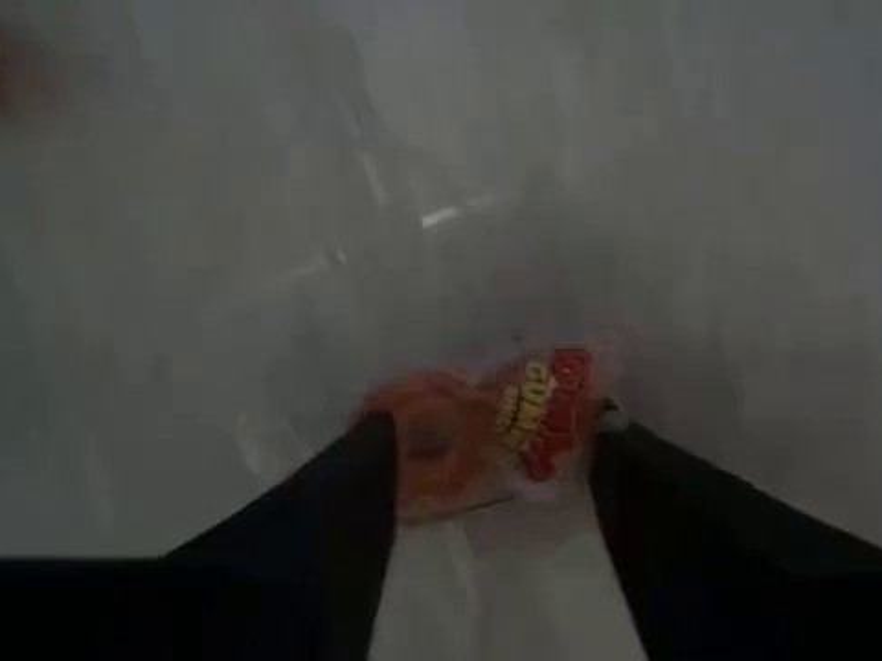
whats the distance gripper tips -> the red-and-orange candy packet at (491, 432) 1.3 centimetres
